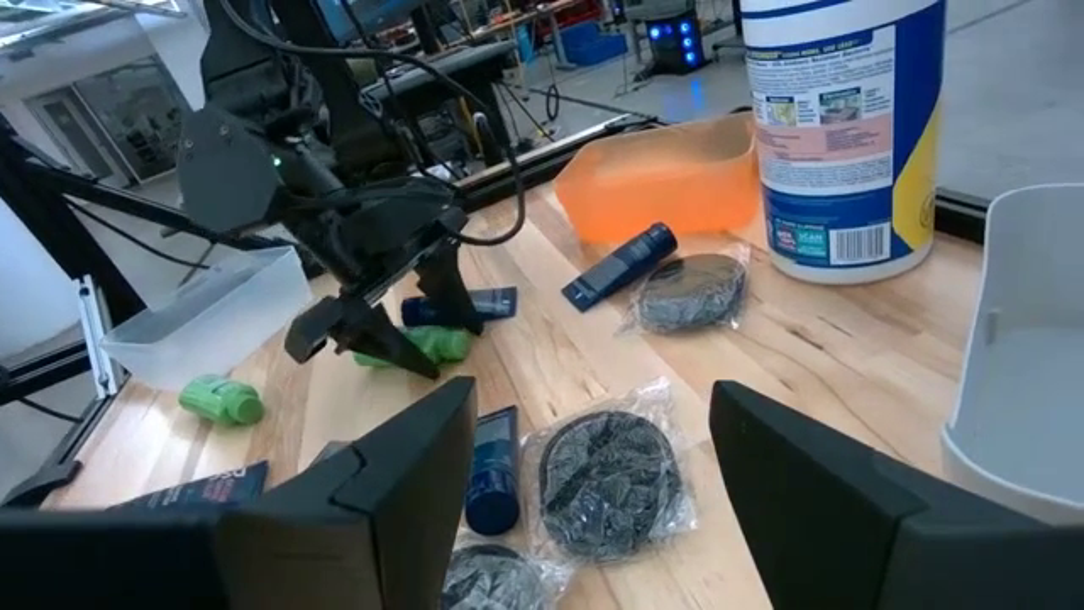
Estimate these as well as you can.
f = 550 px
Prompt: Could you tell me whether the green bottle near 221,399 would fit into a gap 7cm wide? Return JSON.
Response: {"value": true}

